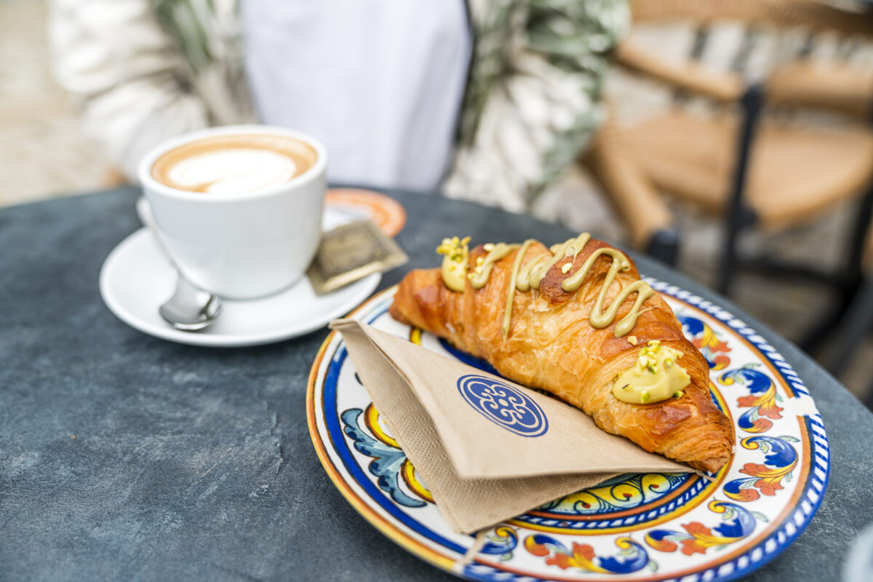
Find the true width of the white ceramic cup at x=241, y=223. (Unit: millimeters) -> 91 millimeters
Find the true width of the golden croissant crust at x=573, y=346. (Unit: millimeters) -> 69 millimeters
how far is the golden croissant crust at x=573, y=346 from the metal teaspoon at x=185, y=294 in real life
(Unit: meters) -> 0.212 meters
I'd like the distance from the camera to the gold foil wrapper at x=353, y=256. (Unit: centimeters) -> 45.9 centimeters
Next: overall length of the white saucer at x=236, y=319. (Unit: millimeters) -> 145 millimeters
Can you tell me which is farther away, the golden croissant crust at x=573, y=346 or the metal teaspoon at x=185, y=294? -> the metal teaspoon
